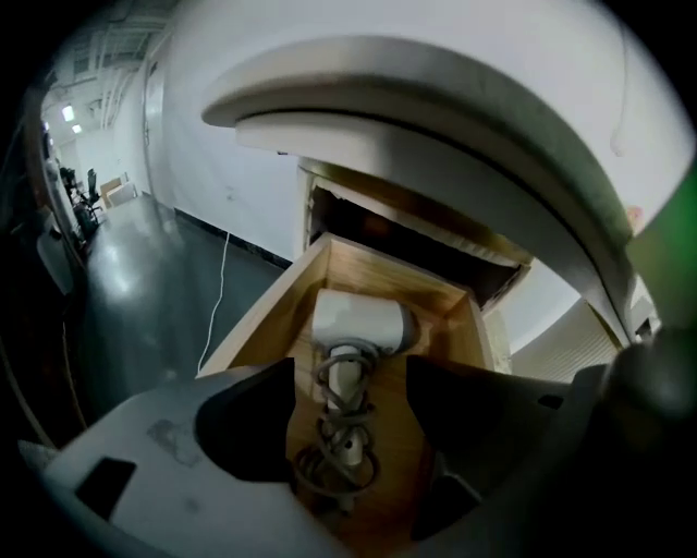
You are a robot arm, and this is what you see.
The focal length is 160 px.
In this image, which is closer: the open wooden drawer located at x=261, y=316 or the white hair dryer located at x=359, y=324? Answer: the open wooden drawer
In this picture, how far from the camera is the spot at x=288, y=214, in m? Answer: around 0.78 m
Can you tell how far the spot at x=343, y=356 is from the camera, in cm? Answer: around 14 cm
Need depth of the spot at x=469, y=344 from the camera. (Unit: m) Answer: around 0.15 m
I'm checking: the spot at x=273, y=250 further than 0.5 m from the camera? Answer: yes
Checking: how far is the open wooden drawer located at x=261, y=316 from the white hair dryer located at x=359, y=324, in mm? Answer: around 94 mm
